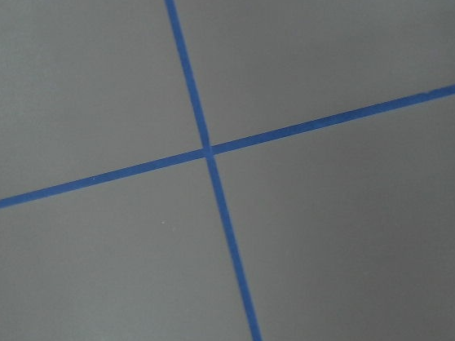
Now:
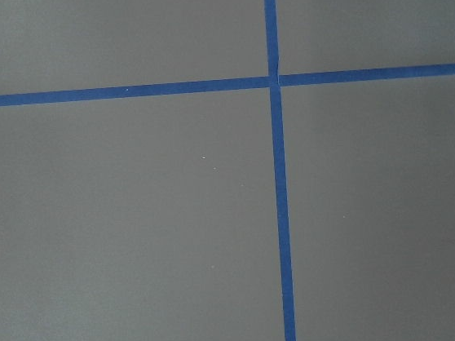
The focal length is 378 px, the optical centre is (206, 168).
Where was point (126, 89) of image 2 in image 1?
[93, 178]
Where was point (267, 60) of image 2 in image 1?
[200, 136]
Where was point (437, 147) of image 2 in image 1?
[353, 181]
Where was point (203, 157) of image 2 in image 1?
[162, 222]
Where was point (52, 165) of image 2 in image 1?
[46, 248]
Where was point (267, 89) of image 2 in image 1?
[204, 158]
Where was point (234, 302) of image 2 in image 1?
[209, 338]
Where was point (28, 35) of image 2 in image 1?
[11, 150]
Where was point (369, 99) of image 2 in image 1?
[288, 152]
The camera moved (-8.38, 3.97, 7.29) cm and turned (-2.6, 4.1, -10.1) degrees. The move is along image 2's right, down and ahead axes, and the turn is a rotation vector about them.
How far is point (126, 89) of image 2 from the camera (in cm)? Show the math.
In image 1: (93, 178)
Lens distortion: small
Without the rotation = (93, 178) rotated by (2.6, -4.1, 10.1) degrees = (64, 138)
Shift in x = 64 - 126 = -62 px
Pixels from centre = 64 - 206 = -142 px
Depth = (focal length · move right - pixels from centre · move ahead) / shift = (378 · (-8.38) - (-142) · 7.29) / (-62) = (-3167.64 - (-1035.18)) / (-62) = -2132.46 / (-62) = 34.4 cm
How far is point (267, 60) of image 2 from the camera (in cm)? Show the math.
In image 1: (200, 136)
Lens distortion: small
Without the rotation = (200, 136) rotated by (2.6, -4.1, 10.1) degrees = (180, 116)
Shift in x = 180 - 267 = -87 px
Pixels from centre = 180 - 206 = -26 px
Depth = (focal length · move right - pixels from centre · move ahead) / shift = (378 · (-8.38) - (-26) · 7.29) / (-87) = (-3167.64 - (-189.54)) / (-87) = -2978.1 / (-87) = 34.2 cm
